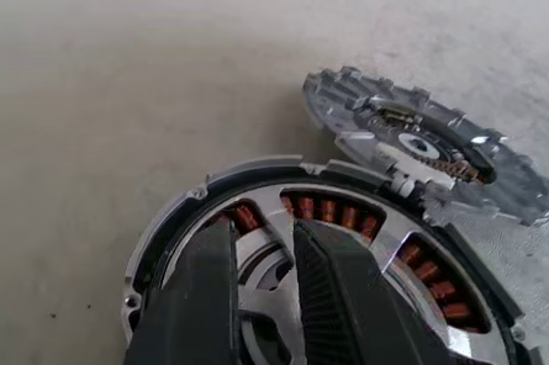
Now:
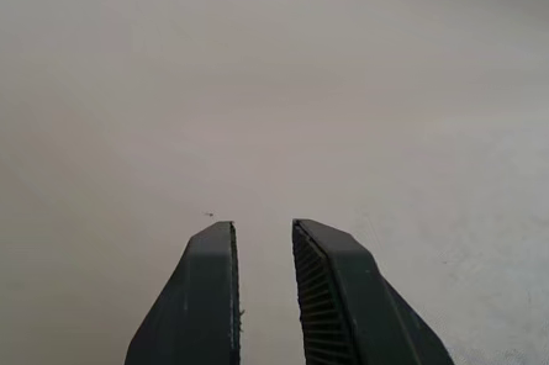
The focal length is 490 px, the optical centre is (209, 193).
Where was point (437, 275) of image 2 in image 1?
[104, 87]
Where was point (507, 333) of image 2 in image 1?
[186, 136]
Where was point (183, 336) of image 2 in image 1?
on the gripper
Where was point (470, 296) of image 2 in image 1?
[145, 104]
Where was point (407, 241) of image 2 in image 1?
[71, 54]
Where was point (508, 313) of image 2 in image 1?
[192, 115]
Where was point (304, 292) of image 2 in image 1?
on the gripper
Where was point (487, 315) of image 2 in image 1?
[164, 120]
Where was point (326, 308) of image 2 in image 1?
on the gripper
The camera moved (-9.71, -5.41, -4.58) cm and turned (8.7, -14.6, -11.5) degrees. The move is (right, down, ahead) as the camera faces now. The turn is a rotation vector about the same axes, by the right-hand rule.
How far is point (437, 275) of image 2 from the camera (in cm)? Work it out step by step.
In image 1: (104, 87)
Lens distortion: small
Corrected for the turn = (104, 87) rotated by (-8.7, 14.6, 11.5) degrees = (246, 158)
Disparity in x = 246 − 437 = -191 px
Pixels from centre = 246 − 209 = 37 px
Depth = (focal length × move right − pixels from centre × move ahead) / disparity = (490 × (-9.71) − 37 × (-4.58)) / (-191) = (-4757.9 − (-169.46)) / (-191) = -4588.44 / (-191) = 24.0 cm
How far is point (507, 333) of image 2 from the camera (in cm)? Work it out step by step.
In image 1: (186, 136)
Lens distortion: small
Corrected for the turn = (186, 136) rotated by (-8.7, 14.6, 11.5) degrees = (316, 219)
Disparity in x = 316 − 507 = -191 px
Pixels from centre = 316 − 209 = 107 px
Depth = (focal length × move right − pixels from centre × move ahead) / disparity = (490 × (-9.71) − 107 × (-4.58)) / (-191) = (-4757.9 − (-490.06)) / (-191) = -4267.84 / (-191) = 22.3 cm
